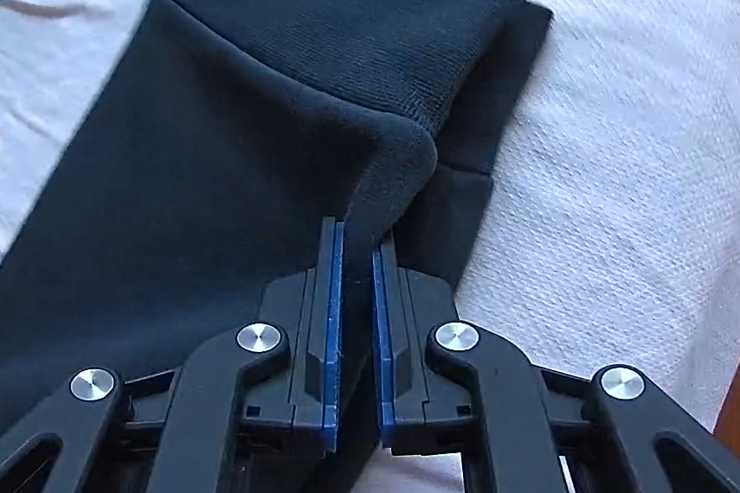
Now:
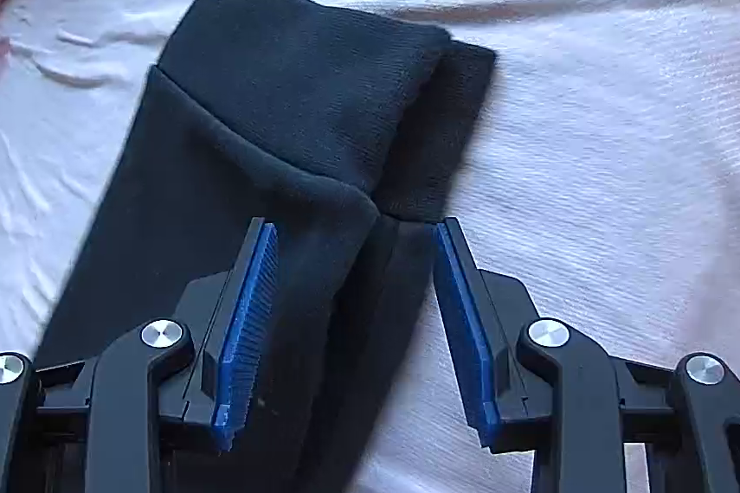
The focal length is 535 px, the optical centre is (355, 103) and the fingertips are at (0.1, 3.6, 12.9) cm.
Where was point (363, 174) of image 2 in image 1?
[430, 116]
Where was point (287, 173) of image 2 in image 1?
[341, 109]
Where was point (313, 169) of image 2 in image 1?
[374, 105]
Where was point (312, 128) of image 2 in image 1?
[370, 66]
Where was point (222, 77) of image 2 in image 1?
[247, 8]
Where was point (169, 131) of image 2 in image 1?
[174, 62]
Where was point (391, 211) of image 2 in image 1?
[446, 158]
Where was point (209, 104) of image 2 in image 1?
[231, 34]
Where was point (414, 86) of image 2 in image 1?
[486, 35]
